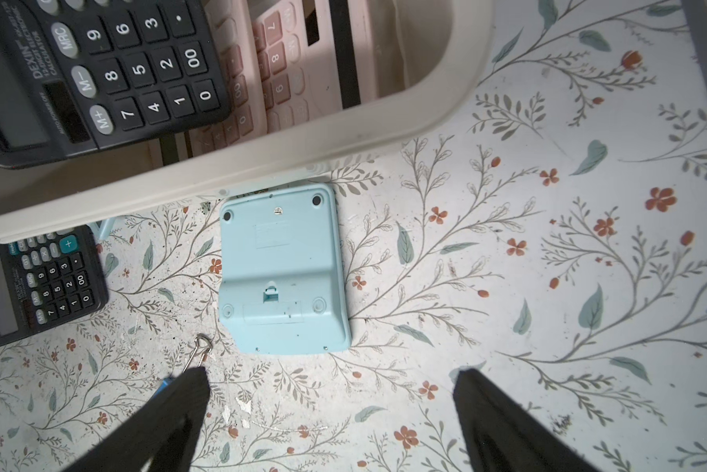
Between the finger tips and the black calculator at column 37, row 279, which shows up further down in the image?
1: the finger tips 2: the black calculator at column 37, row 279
1
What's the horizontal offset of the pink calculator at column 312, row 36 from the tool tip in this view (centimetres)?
1.7 cm left.
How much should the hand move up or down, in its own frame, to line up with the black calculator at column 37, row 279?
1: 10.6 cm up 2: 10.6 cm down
2
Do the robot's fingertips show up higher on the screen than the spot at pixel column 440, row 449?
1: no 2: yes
2
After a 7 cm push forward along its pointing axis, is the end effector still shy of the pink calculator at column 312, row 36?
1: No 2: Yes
2
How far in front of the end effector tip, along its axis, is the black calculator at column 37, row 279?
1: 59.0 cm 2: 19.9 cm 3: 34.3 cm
2
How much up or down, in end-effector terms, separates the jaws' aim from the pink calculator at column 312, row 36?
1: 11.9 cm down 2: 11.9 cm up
2
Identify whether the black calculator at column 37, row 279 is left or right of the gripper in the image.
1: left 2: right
1
